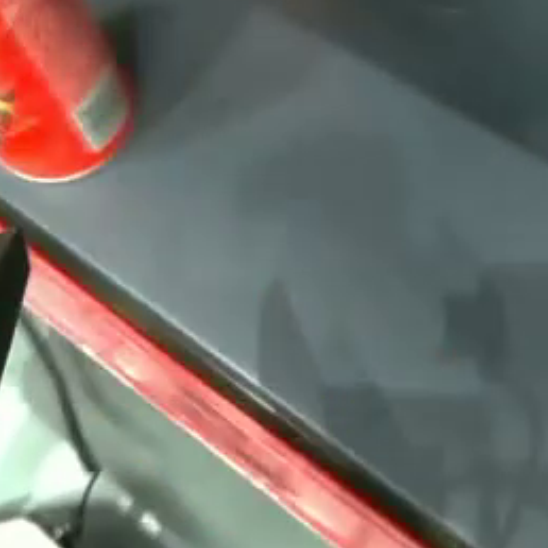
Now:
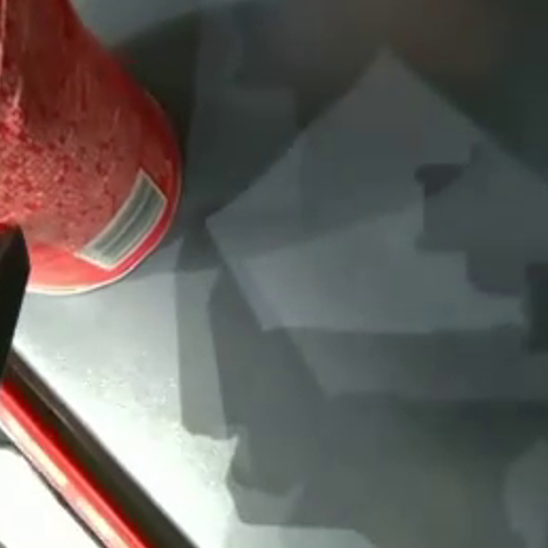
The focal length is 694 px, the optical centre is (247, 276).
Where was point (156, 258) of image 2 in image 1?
[126, 150]
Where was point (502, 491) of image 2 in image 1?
[388, 276]
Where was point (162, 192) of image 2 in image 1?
[124, 104]
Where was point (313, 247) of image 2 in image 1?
[234, 136]
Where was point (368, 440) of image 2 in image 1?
[289, 256]
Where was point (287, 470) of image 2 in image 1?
[234, 283]
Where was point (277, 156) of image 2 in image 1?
[202, 82]
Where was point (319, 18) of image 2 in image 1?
out of view
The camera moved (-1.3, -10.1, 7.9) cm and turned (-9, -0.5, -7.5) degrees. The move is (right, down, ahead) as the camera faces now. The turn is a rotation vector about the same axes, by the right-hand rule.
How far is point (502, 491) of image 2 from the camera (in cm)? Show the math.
Match in image 1: (388, 276)
Lens distortion: small
Corrected for the turn = (388, 276) rotated by (9, 0.5, 7.5) degrees = (402, 185)
Disparity in y = 185 - 491 = -306 px
Pixels from centre = 185 - 276 = -91 px
Depth = (focal length * move down - pixels from centre * move ahead) / disparity = (694 * (-10.1) - (-91) * 7.9) / (-306) = (-7009.4 - (-718.9)) / (-306) = -6290.5 / (-306) = 20.6 cm
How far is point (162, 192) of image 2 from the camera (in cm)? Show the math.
Match in image 1: (124, 104)
Lens distortion: small
Corrected for the turn = (124, 104) rotated by (9, 0.5, 7.5) degrees = (156, -32)
Disparity in y = -32 - 192 = -224 px
Pixels from centre = -32 - 276 = -308 px
Depth = (focal length * move down - pixels from centre * move ahead) / disparity = (694 * (-10.1) - (-308) * 7.9) / (-224) = (-7009.4 - (-2433.2)) / (-224) = -4576.2 / (-224) = 20.4 cm
